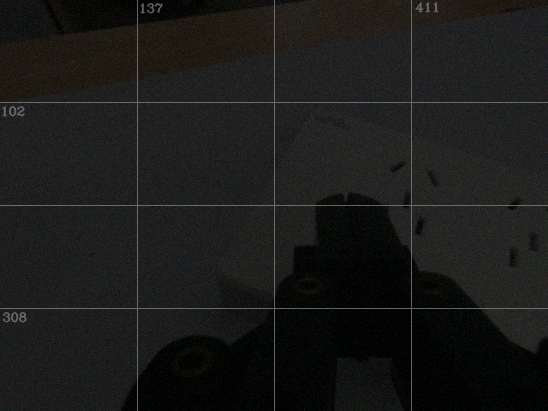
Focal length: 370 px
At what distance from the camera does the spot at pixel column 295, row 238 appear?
11.9 centimeters
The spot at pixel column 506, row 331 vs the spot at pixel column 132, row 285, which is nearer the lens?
the spot at pixel column 506, row 331
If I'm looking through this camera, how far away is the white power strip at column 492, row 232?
11.9 centimeters
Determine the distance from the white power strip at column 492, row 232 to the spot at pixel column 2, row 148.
20.8 centimeters
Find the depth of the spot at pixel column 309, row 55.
22.3 centimeters
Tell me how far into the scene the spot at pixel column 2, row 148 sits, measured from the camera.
17.9 centimeters
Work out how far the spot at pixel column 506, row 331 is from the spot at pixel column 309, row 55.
18.6 centimeters
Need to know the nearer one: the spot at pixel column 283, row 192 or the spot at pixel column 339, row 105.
the spot at pixel column 283, row 192
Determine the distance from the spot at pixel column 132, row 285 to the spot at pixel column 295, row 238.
6.3 centimeters
